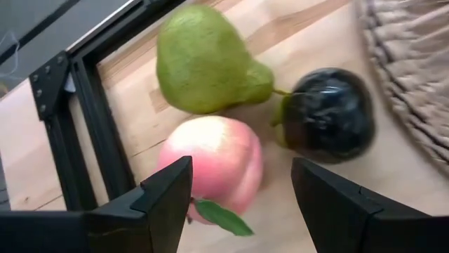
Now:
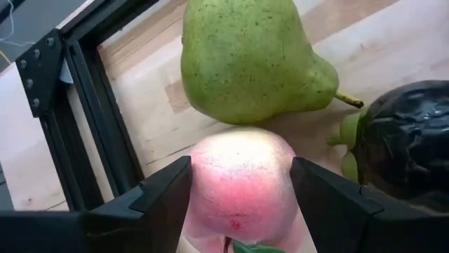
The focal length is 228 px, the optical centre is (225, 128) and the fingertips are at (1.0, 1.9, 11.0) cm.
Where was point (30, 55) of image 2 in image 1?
[42, 70]
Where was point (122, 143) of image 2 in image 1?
[113, 140]
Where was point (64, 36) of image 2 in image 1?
[70, 56]
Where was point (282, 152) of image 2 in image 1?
[236, 130]
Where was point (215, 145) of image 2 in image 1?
[181, 129]
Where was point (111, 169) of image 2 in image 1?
[104, 165]
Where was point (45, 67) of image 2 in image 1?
[53, 79]
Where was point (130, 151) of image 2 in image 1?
[119, 147]
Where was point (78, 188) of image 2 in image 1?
[75, 185]
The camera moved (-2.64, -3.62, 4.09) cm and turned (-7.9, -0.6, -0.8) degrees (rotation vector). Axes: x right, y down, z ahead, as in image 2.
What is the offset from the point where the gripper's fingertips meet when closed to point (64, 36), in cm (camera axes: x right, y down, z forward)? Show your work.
Same point in image 1: (70, 56)
Lens distortion: small
Without the rotation = (70, 56) rotated by (7.9, 0.6, 0.8) degrees = (66, 18)
Parallax in y = 18 - 36 = -18 px
Pixels from centre = 18 - 128 = -110 px
Depth = (focal length * move down - pixels from centre * move ahead) / parallax = (228 * (-3.62) - (-110) * 4.09) / (-18) = (-825.36 - (-449.9)) / (-18) = -375.46 / (-18) = 20.9 cm
Right of the camera: about -15.0 cm
Down from the camera: about -8.5 cm
From the fingertips = (right, down, depth) - fingertips = (-15.0, -8.5, 20.9) - (1.0, 1.9, 11.0) = (-16.0, -10.4, 9.9) cm
Between the fingers? no
